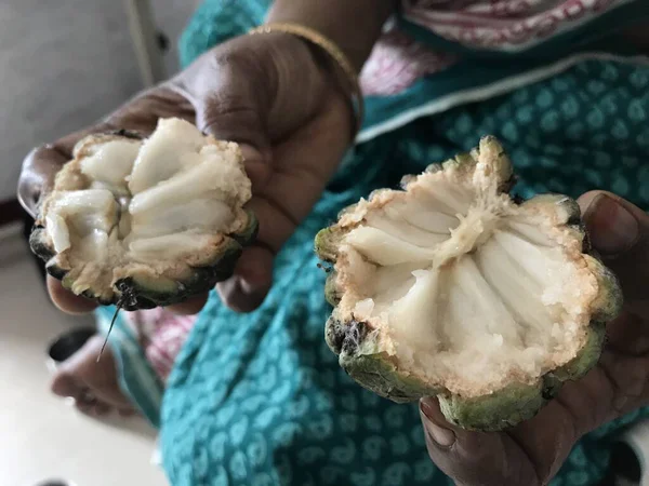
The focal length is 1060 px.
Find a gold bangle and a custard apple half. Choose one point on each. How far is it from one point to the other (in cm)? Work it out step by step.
Gold bangle: at (331, 53), depth ≈ 43.5 cm
Custard apple half: at (465, 293), depth ≈ 29.7 cm
Gap in the image plane ≈ 9.9 cm
Depth gap = 43.5 - 29.7 = 13.8 cm
Total distance = √(gap in the image plane² + depth gap²) = √(9.9² + 13.8²) = 17.0 cm
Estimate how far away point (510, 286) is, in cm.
29.9
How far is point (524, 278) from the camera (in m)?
0.298
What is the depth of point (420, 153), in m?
0.435
